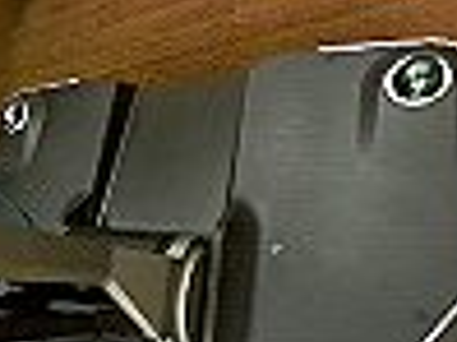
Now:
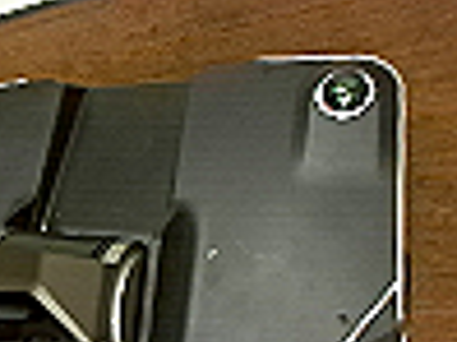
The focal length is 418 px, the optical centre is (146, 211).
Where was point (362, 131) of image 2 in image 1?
[438, 119]
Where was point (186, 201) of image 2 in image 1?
[247, 196]
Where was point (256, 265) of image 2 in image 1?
[324, 261]
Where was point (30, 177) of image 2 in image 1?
[85, 174]
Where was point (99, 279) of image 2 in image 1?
[165, 274]
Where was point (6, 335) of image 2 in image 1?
[81, 326]
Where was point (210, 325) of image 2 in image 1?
[276, 322]
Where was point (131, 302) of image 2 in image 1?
[195, 297]
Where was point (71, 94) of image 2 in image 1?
[123, 92]
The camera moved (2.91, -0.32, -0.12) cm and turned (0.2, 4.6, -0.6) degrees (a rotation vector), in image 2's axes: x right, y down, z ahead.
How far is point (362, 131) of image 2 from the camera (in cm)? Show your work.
Match in image 1: (438, 119)
Lens distortion: small
With the camera's turn undone = (438, 119) rotated by (-0.2, -4.6, 0.6) degrees = (391, 128)
Shift in x = 391 - 362 = 29 px
Pixels from centre = 391 - 146 = 245 px
Depth = (focal length × move right - pixels from centre × move ahead) / shift = (418 × 2.91 - 245 × (-0.12)) / 29 = (1216.38 - (-29.4)) / 29 = 1245.78 / 29 = 43.0 cm
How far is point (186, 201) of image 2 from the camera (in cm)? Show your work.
Match in image 1: (247, 196)
Lens distortion: small
With the camera's turn undone = (247, 196) rotated by (-0.2, -4.6, 0.6) degrees = (212, 199)
Shift in x = 212 - 186 = 26 px
Pixels from centre = 212 - 146 = 66 px
Depth = (focal length × move right - pixels from centre × move ahead) / shift = (418 × 2.91 - 66 × (-0.12)) / 26 = (1216.38 - (-7.92)) / 26 = 1224.3 / 26 = 47.1 cm
